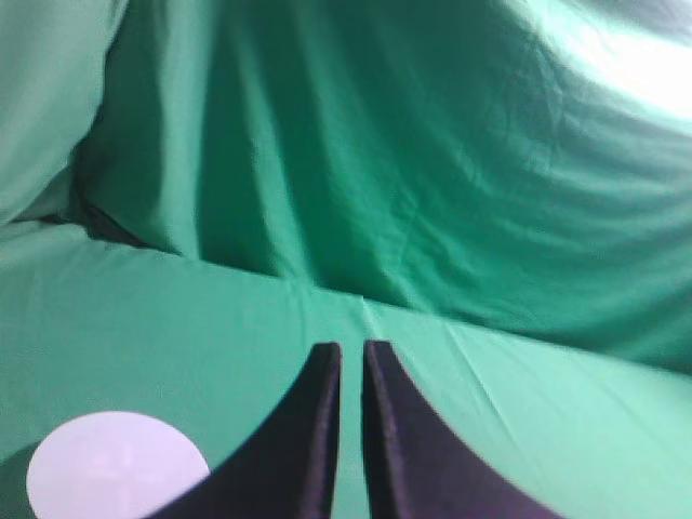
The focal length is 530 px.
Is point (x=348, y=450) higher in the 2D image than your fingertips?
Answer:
no
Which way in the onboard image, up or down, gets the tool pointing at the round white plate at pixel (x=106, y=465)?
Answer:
down
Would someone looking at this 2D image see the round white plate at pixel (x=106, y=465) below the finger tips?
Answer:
yes
